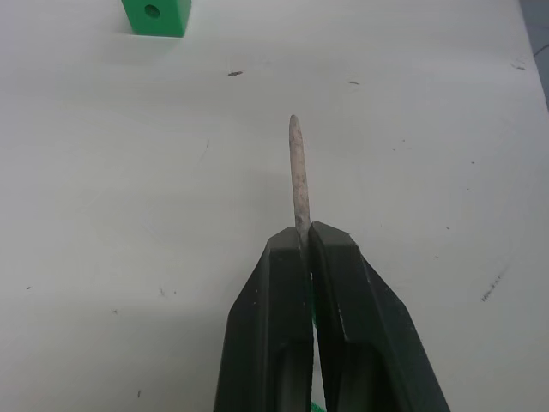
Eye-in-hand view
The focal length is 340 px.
What depth would a depth sensor at the camera report for the dark green block @ (153, 16)? Use a full sentence. The dark green block @ (153, 16) appears at a camera distance of 17.5 cm.
Of point (336, 307) and point (348, 102), which one is farther from the camera? Use a full sentence. From the camera's viewpoint, the farther of point (348, 102) and point (336, 307) is point (348, 102).
In this image, is point (364, 90) over 10 cm away from the camera? yes
How far is the dark green block @ (153, 16) from point (253, 93)? Use a full sentence. A string stretched from the dark green block @ (153, 16) to point (253, 93) would measure 6.8 cm.
How far away from the viewer does point (171, 311) sit? Use a full sentence. The distance between the camera and point (171, 311) comes out to 12.3 cm.
What's the distance from my viewpoint to point (253, 93)? Use a full sentence. Point (253, 93) appears at a camera distance of 17.0 cm.
Which one is closer up, point (296, 63) or point (347, 289)? Use a full sentence. For point (296, 63) versus point (347, 289), closer to the camera is point (347, 289).
